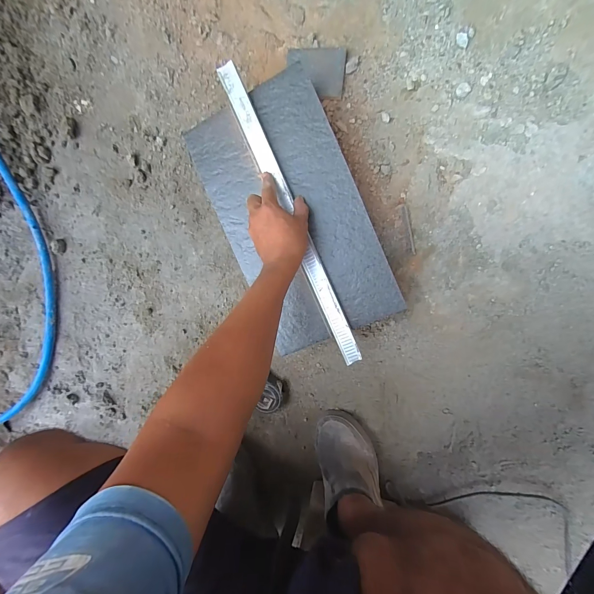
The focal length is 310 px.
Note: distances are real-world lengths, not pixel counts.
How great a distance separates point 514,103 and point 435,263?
0.252 meters

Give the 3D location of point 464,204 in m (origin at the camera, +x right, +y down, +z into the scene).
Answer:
(0.267, -0.147, 0.502)

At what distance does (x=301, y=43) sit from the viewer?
0.531m

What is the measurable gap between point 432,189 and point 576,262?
0.796ft

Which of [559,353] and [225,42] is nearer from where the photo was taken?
[559,353]

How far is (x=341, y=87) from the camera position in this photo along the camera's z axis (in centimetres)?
52.1

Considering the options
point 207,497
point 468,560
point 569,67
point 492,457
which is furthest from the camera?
point 492,457

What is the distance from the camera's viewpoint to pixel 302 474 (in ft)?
2.166

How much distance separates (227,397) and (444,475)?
516 millimetres

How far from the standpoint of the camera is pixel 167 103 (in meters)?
0.617

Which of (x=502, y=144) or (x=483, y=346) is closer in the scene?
(x=502, y=144)

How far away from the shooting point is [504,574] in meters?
0.190

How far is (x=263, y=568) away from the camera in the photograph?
39.9cm

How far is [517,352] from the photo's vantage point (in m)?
0.526

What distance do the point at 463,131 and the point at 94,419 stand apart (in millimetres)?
953

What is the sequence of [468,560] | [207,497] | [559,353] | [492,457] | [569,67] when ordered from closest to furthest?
1. [468,560]
2. [207,497]
3. [569,67]
4. [559,353]
5. [492,457]

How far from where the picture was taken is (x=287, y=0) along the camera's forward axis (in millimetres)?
537

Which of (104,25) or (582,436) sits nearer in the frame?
(582,436)

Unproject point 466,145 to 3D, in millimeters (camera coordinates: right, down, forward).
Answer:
(260, -233, 483)

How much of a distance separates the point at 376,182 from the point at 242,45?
1.134 ft

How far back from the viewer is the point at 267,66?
55.4 cm

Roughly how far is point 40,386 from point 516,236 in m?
1.034

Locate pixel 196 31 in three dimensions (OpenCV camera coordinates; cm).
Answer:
(-18.6, -49.2, 58.4)
